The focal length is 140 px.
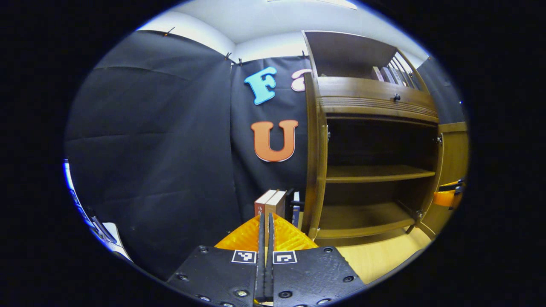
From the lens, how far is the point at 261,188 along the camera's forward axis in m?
0.908

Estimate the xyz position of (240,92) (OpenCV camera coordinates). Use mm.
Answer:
(-221, -508, 873)

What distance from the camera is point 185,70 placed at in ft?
1.709

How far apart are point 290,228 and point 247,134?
83.3cm

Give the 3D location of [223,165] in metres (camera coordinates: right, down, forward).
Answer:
(-0.294, 0.075, 0.800)

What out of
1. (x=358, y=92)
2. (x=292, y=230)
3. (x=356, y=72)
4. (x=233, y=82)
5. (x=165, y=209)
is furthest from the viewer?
(x=233, y=82)

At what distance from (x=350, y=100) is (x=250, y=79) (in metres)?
0.813

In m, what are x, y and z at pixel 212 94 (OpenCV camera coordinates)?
(-0.363, -0.417, 0.711)

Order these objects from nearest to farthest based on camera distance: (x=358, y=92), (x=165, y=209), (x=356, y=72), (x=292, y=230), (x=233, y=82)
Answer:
1. (x=292, y=230)
2. (x=358, y=92)
3. (x=165, y=209)
4. (x=356, y=72)
5. (x=233, y=82)

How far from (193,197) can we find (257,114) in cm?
71.2

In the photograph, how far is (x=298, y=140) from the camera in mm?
834

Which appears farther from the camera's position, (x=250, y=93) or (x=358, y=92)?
(x=250, y=93)

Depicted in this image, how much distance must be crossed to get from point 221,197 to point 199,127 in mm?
496

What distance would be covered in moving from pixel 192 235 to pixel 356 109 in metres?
1.036

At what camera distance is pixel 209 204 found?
703 millimetres

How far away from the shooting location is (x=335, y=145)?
0.654 metres

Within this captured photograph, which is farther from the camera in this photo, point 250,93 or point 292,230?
point 250,93

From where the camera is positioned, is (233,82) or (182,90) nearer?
(182,90)

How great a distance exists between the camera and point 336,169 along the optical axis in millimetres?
523

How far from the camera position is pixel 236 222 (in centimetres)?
87.2

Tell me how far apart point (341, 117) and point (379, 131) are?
44.3 cm

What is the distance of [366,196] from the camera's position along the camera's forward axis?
61.2cm

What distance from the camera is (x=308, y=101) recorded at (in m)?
0.304
